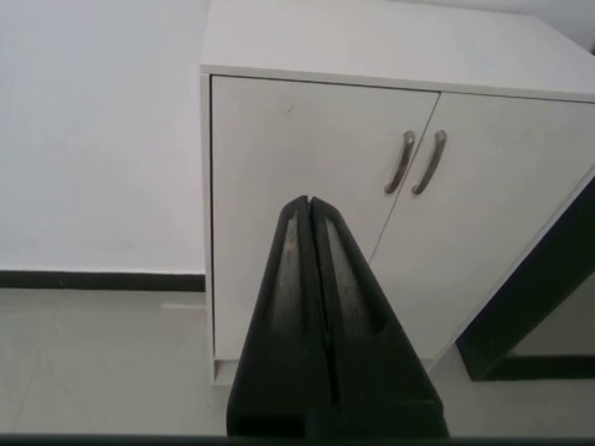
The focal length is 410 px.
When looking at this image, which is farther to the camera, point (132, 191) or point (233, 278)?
point (132, 191)

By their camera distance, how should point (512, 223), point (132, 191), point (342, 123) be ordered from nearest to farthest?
1. point (342, 123)
2. point (512, 223)
3. point (132, 191)

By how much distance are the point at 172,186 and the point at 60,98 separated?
25.2 centimetres

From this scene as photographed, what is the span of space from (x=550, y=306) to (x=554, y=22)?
494 mm

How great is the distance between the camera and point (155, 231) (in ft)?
2.97

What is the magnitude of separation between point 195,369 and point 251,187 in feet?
2.00

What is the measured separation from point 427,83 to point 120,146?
1.854ft

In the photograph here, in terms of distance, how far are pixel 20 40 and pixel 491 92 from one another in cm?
66.9

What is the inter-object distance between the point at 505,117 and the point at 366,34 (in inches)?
7.24

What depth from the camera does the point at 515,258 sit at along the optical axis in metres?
0.65

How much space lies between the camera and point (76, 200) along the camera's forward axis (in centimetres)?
82.2

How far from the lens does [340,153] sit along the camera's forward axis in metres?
0.46

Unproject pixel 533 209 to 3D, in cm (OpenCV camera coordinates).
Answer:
(32.6, -1.8, 57.7)

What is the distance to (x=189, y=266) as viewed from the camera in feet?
3.28

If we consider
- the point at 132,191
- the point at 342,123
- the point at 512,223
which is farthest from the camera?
the point at 132,191

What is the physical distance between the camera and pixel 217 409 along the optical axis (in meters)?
0.87

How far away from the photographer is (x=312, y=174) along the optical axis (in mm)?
480

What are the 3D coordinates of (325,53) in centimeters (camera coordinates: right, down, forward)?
(2.8, -17.6, 42.4)

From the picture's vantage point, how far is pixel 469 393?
3.271 feet

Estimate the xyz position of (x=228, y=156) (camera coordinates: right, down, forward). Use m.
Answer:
(-0.076, -0.073, 0.443)

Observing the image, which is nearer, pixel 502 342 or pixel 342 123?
pixel 342 123

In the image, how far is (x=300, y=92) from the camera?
0.40 metres
